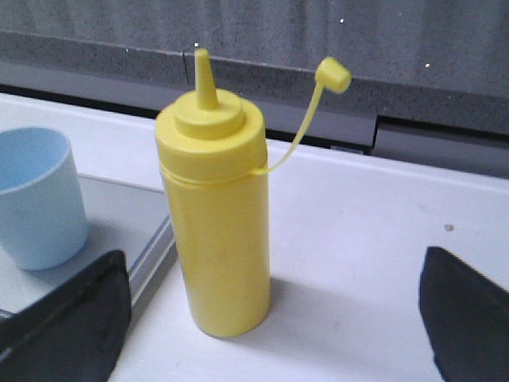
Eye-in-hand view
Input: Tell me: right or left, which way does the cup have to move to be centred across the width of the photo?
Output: right
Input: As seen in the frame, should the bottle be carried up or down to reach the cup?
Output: down
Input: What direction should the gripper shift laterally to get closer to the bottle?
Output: left
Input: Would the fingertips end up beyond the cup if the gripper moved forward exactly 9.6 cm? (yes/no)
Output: No.
